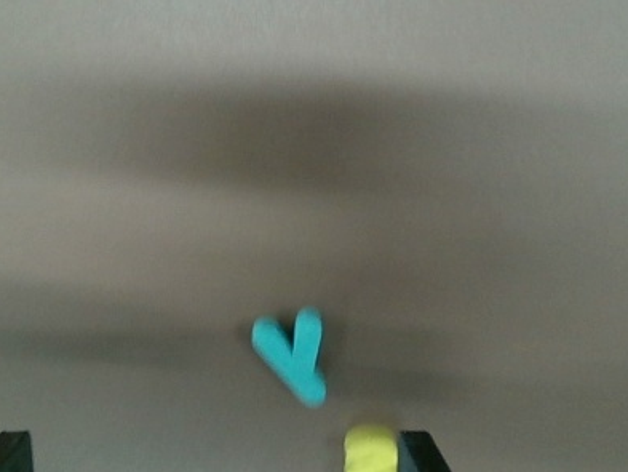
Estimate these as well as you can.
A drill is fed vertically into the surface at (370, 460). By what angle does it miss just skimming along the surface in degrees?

89

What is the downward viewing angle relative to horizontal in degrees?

69

